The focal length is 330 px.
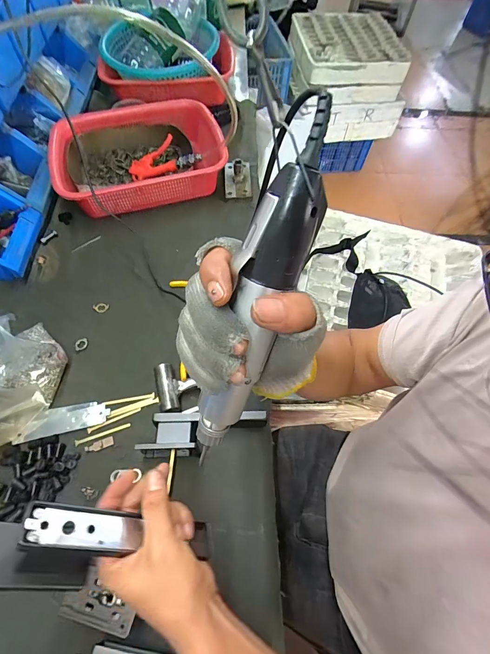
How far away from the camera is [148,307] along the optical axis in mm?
609

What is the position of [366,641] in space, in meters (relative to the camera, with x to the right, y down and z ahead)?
(0.158, 0.409, 0.433)

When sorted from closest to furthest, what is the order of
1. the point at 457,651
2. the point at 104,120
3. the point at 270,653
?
the point at 457,651, the point at 270,653, the point at 104,120

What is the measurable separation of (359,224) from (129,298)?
643mm

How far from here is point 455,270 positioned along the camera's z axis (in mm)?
887

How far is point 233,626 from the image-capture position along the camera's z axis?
0.29m

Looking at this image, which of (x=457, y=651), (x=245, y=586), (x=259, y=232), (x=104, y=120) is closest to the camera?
(x=259, y=232)

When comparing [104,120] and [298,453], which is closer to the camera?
[298,453]

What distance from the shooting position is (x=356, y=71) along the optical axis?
1.67 m

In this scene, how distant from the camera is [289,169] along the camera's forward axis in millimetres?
178

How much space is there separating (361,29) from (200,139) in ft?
5.83

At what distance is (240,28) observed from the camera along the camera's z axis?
4.299ft

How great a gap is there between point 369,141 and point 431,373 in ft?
6.58

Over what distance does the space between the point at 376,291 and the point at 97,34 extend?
110.0 cm

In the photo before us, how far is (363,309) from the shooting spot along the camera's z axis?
726mm

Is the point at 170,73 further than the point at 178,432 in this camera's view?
Yes

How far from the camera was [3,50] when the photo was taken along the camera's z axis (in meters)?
0.60

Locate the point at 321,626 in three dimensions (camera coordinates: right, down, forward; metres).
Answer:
(0.112, 0.437, 0.485)

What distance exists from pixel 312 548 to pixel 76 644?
325 mm

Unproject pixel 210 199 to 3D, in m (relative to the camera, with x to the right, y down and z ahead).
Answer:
(-0.080, -0.292, 0.763)

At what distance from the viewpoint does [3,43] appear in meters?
0.60

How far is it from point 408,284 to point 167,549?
0.78 m

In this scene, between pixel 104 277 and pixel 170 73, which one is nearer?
pixel 104 277
